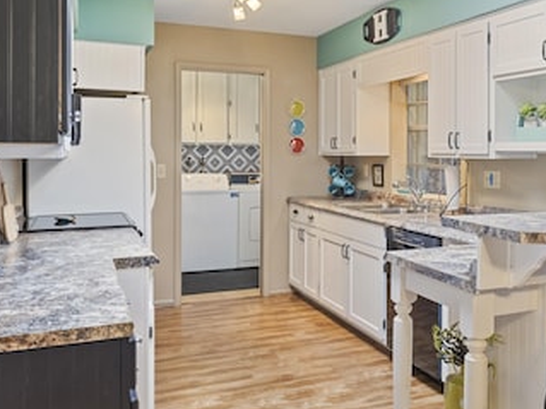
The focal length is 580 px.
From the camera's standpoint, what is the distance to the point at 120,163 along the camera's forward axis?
3.73m

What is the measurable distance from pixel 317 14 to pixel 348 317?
7.70ft

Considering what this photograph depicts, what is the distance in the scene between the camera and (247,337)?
422 cm

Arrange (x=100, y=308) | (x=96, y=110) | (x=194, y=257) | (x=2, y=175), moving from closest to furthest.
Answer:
(x=100, y=308) → (x=2, y=175) → (x=96, y=110) → (x=194, y=257)

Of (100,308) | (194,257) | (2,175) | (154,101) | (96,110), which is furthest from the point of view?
(194,257)

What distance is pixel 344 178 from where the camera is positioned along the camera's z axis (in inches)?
205

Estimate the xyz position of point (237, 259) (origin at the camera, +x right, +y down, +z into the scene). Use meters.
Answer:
(-0.36, 0.58, 6.52)

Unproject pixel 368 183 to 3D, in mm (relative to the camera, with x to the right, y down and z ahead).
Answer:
(864, -185, 5109)

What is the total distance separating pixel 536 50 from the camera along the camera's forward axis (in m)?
2.71

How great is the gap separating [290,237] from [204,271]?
4.82 ft

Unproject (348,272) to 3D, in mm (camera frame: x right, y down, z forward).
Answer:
(549, 482, 4158)

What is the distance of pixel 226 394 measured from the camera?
3287 mm

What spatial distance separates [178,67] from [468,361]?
3751mm

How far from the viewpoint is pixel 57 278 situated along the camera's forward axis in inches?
76.8

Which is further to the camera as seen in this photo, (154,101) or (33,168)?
(154,101)

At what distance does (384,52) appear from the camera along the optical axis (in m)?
4.19

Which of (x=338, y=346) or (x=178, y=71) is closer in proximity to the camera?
(x=338, y=346)

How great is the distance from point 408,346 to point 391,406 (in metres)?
0.77

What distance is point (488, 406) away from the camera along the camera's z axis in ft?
7.28

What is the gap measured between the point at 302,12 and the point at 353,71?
626 mm

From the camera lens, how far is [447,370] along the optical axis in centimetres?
252

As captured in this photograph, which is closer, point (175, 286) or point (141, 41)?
point (141, 41)

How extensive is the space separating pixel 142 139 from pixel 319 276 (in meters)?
1.79
